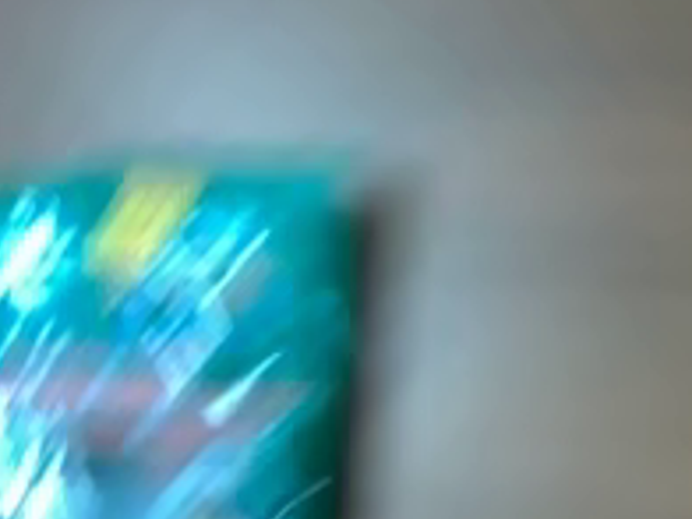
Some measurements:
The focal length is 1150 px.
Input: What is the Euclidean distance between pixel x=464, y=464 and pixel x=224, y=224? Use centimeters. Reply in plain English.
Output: Around 8.5 cm.
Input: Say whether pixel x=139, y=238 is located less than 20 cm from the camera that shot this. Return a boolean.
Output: false
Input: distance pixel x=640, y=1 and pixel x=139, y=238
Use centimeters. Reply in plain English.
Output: I get 13.8 cm.
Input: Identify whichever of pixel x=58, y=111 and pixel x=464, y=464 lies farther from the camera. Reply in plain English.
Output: Looks like pixel x=58, y=111.
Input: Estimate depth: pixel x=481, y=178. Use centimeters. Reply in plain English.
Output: Estimated at 27.9 cm.
